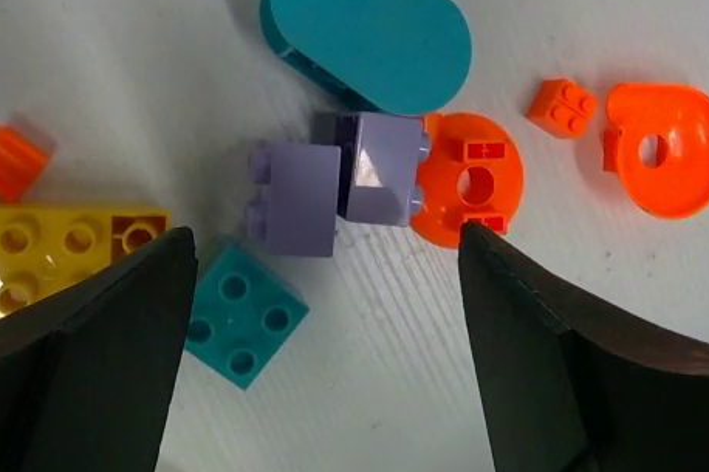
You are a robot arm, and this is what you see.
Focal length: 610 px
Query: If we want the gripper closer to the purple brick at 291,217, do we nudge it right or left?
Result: left
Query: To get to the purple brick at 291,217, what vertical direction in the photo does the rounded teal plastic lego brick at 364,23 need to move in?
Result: down
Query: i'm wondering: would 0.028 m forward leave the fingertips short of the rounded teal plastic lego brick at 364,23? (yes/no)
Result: yes
